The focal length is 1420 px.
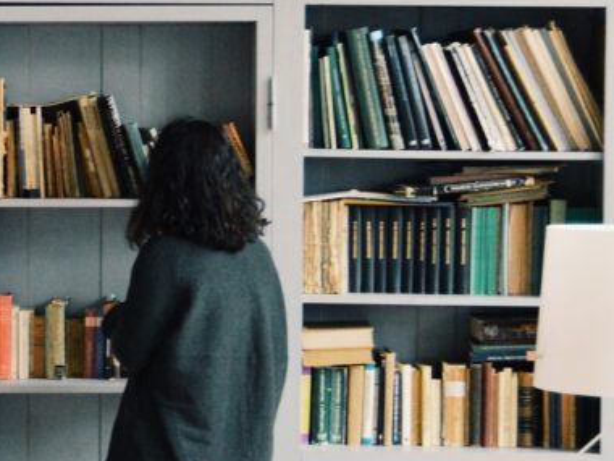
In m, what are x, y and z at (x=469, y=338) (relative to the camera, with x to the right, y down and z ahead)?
(0.46, 0.31, 4.30)

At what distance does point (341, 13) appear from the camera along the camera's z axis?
4.26 meters

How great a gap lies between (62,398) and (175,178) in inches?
46.8

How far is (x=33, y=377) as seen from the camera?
12.8 feet

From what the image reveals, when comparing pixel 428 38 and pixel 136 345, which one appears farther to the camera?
pixel 428 38

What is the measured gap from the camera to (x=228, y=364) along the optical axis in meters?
3.20

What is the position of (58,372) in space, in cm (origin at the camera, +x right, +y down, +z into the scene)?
(-68, 40, 390)

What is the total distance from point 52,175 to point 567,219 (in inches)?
56.6

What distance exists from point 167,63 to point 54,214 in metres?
0.56

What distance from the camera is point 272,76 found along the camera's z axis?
3885 mm

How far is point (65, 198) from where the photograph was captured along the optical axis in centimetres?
391

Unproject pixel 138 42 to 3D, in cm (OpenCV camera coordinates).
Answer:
(-49, -55, 417)

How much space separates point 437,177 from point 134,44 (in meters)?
0.95

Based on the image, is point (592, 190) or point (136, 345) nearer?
point (136, 345)

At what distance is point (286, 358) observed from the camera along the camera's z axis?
10.9 ft

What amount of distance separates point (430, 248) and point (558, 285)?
5.39ft

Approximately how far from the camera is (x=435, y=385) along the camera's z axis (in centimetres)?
410

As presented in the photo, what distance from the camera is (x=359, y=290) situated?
13.3ft

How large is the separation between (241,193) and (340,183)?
44.0 inches

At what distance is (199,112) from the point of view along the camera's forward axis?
13.9 feet
